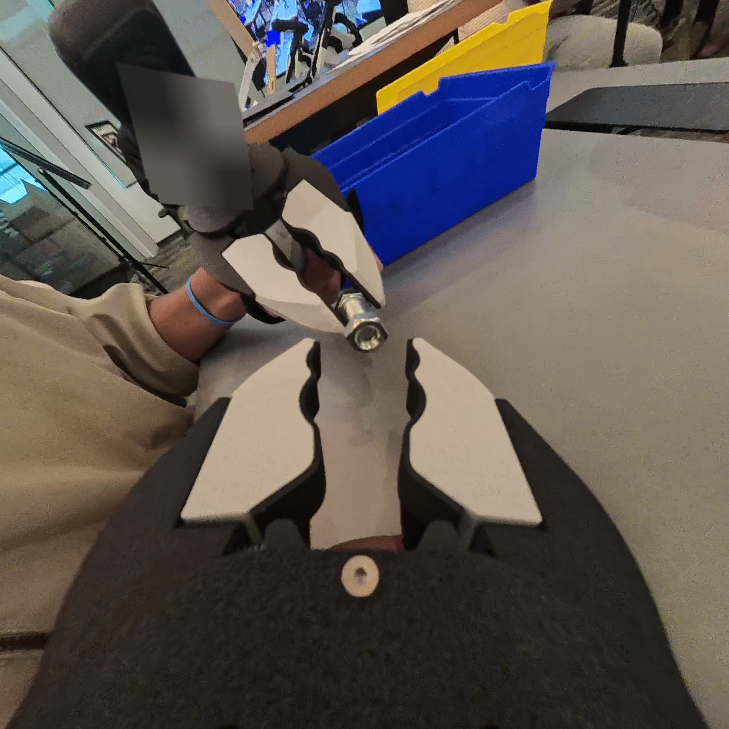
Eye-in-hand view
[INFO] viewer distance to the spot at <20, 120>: 3.16 meters
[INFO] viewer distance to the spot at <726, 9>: 2.07 meters
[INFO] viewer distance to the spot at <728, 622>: 0.12 meters
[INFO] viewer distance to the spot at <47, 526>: 0.20 meters
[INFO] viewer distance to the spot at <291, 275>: 0.16 meters
